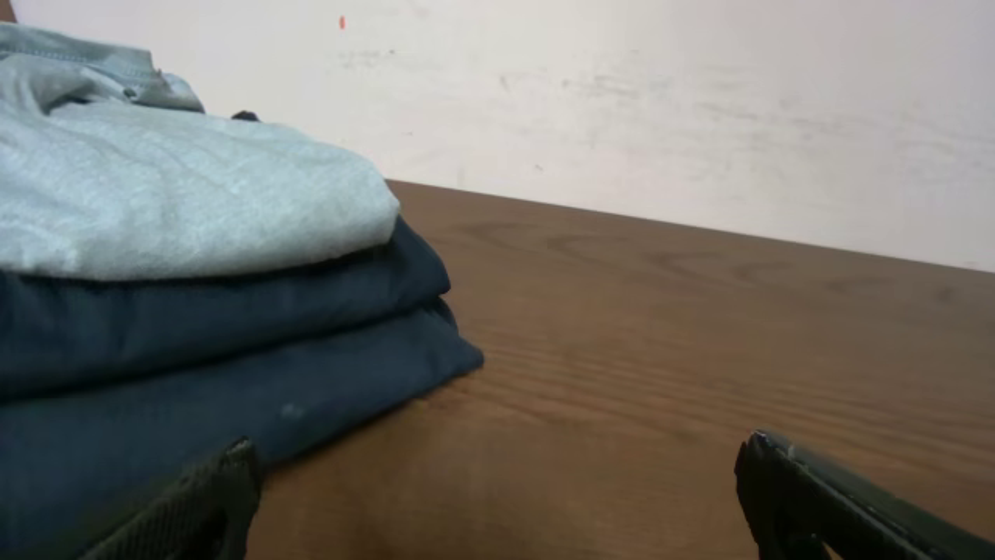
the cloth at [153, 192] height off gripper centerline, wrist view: up by 18 mm
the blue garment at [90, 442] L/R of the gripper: left
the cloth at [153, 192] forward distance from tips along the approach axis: 115 mm
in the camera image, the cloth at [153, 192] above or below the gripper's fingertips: above
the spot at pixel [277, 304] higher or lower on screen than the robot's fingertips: higher
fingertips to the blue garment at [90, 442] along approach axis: 69 mm
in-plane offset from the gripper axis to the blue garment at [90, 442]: left by 152 mm / down by 64 mm
